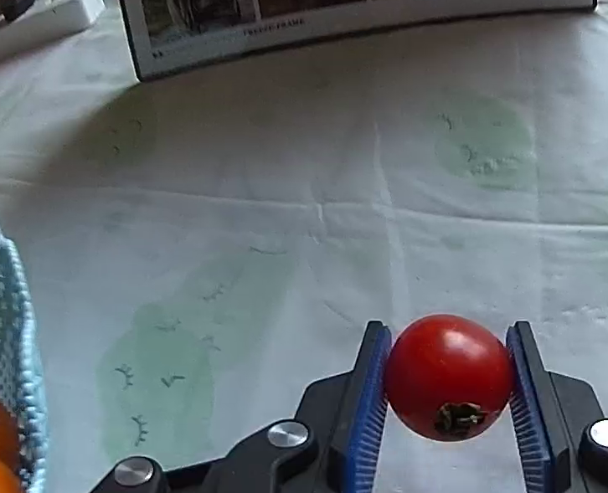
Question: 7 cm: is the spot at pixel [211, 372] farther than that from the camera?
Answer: Yes

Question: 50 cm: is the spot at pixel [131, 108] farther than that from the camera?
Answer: No

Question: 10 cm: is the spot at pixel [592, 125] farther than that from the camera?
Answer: Yes

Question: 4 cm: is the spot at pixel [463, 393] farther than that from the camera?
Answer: Yes

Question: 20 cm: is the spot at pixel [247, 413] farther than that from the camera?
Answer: No

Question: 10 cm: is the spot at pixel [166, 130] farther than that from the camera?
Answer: Yes

